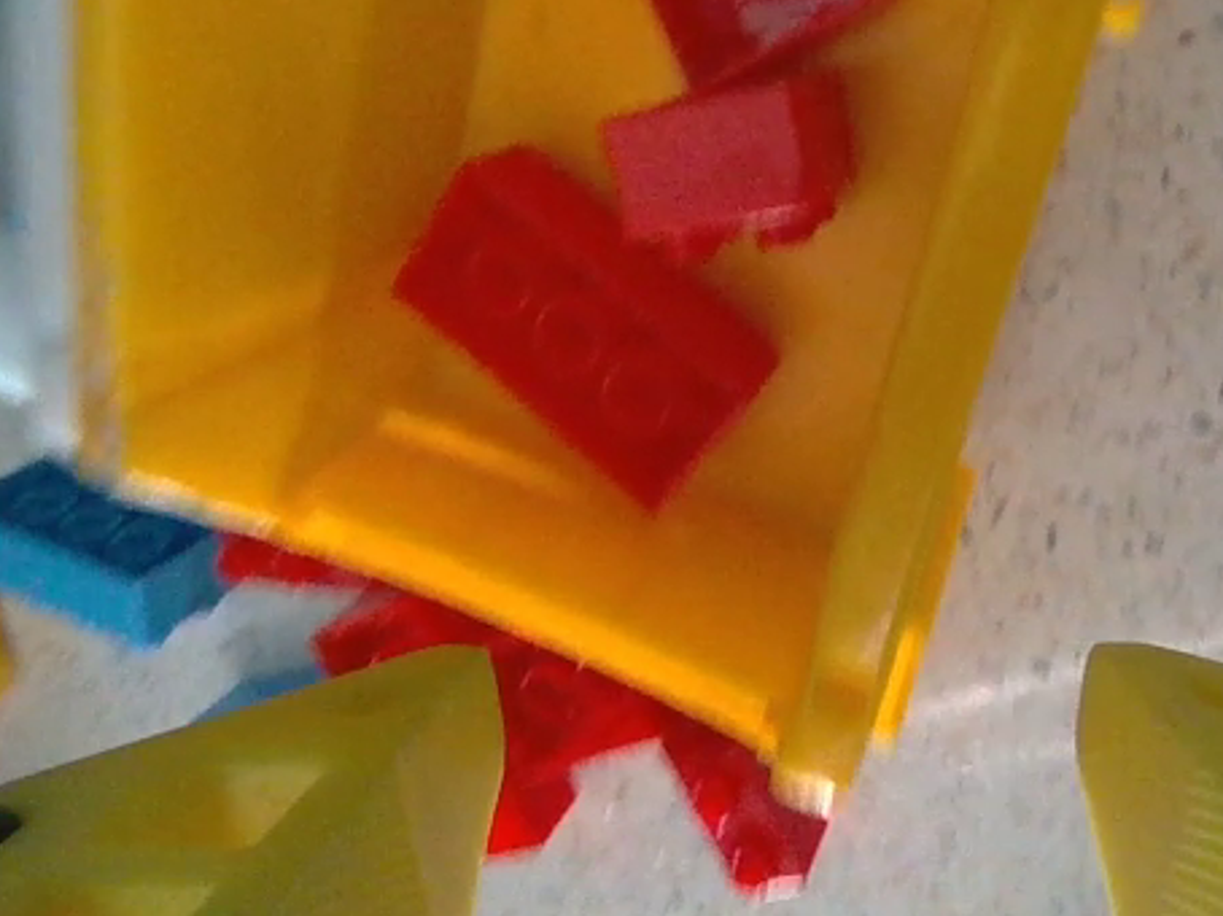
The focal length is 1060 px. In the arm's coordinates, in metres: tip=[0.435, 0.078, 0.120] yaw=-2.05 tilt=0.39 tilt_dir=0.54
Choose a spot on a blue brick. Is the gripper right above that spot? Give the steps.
Blue brick: pixel (82, 553)
Where the gripper would land: (866, 559)
Offset right in the picture ≈ -0.205 m
Offset up in the picture ≈ -0.059 m
Picture right, in the arm's axes = (cos(yaw), sin(yaw)) = (cos(-2.05), sin(-2.05)) = (-0.461, -0.887)
Picture up, in the arm's axes = (-sin(yaw), cos(yaw)) = (0.887, -0.461)
Move = offset right × picture right + offset up × picture up = -0.205 × (-0.461, -0.887) + (-0.059) × (0.887, -0.461) = (0.042, 0.209) m
Goal = tip + move = (0.435, 0.078) + (0.042, 0.209) = (0.477, 0.287) m
Length of the move = √(0.042² + 0.209²) = 0.213 m
Lined up (within 0.02 m)? 0.213 ≥ 0.02, so no
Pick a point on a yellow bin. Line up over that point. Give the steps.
Yellow bin: pixel (281, 25)
Where the gripper would land: (866, 559)
Offset right in the picture ≈ -0.095 m
Offset up in the picture ≈ 0.059 m
Picture right, in the arm's axes = (cos(yaw), sin(yaw)) = (cos(-2.05), sin(-2.05)) = (-0.461, -0.887)
Picture up, in the arm's axes = (-sin(yaw), cos(yaw)) = (0.887, -0.461)
Move = offset right × picture right + offset up × picture up = -0.095 × (-0.461, -0.887) + 0.059 × (0.887, -0.461) = (0.096, 0.057) m
Goal = tip + move = (0.435, 0.078) + (0.096, 0.057) = (0.531, 0.135) m
Length of the move = √(0.096² + 0.057²) = 0.112 m
Lined up before moving (within 0.02 m)? 0.112 ≥ 0.02, so no
